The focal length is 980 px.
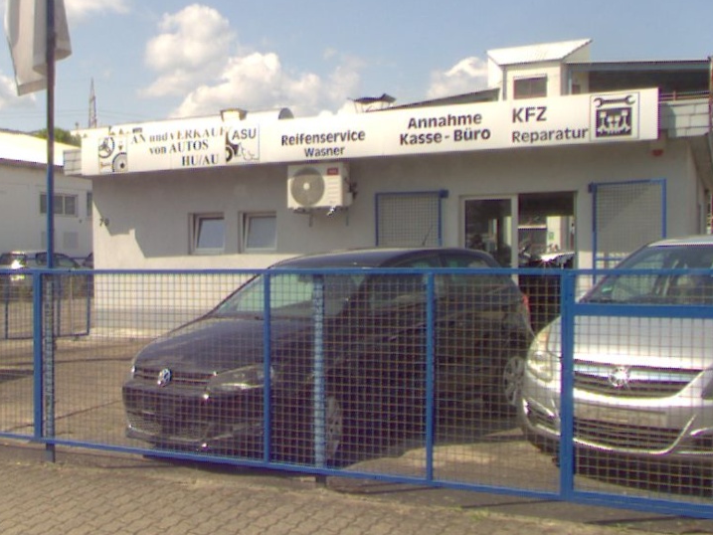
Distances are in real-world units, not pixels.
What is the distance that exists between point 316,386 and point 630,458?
6.34 feet

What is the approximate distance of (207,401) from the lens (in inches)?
231

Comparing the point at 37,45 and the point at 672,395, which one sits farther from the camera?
the point at 37,45

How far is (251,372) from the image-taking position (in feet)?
19.9

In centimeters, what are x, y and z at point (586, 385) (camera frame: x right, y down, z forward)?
(114, 58, 534)

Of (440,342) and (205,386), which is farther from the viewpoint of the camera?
(205,386)

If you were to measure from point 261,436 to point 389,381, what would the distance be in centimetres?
82

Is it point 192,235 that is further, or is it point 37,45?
point 192,235

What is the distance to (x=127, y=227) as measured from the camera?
16995 millimetres

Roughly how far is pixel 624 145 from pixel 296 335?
9595 millimetres

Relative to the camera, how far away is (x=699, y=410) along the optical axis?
5.81 m

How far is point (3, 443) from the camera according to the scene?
7375mm

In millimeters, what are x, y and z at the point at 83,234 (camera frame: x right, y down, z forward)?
(-10528, -1240, 36598)

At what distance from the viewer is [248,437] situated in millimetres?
6394

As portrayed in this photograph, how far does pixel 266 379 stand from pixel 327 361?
1.27 feet

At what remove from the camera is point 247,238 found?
16.4 m

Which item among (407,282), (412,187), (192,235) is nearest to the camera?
(407,282)

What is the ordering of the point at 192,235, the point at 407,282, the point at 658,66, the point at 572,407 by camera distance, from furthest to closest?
the point at 658,66
the point at 192,235
the point at 572,407
the point at 407,282

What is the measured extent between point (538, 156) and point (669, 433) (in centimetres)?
968

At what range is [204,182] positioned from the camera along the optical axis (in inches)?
647

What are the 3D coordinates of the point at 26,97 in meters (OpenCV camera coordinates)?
(-2.24, -1.12, 6.37)

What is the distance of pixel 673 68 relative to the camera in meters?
75.5

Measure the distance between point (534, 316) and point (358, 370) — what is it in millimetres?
989
